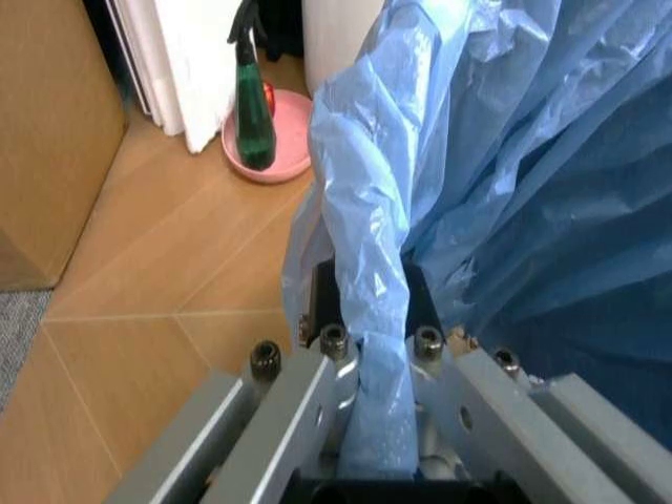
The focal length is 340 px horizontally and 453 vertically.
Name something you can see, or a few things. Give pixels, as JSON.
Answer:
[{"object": "bag", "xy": [398, 264]}]

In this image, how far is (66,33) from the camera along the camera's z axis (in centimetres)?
54.4

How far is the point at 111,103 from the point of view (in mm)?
659

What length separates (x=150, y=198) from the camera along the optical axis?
0.629 m

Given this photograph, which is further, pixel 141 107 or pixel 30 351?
pixel 141 107

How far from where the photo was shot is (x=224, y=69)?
25.96 inches

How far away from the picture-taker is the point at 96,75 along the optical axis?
613 mm

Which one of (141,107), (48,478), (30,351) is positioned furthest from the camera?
(141,107)

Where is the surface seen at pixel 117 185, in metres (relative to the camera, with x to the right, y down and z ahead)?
(-0.412, -0.098, 0.641)

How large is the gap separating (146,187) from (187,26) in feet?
0.759

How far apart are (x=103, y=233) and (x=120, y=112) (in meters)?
0.217

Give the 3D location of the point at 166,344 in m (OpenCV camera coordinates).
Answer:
(-0.247, 0.099, 0.498)

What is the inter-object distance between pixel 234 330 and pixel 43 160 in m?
0.342

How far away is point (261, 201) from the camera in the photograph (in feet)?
2.083

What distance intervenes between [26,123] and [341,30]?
0.501 m

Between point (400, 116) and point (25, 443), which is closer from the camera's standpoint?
point (400, 116)

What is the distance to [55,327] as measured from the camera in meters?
0.505

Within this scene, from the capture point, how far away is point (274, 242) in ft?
1.942
